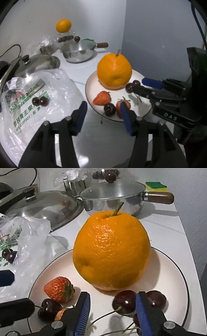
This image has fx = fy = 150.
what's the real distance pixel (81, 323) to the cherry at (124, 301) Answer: 6.5cm
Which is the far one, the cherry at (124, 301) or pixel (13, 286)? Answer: pixel (13, 286)
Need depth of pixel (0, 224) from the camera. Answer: 33.3cm
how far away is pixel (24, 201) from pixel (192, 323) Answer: 51.7cm
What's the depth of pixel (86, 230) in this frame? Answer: 16.2cm
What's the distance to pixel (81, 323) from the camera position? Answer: 8.7cm
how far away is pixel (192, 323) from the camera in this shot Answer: 14.2cm
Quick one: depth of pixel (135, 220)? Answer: 16.3cm
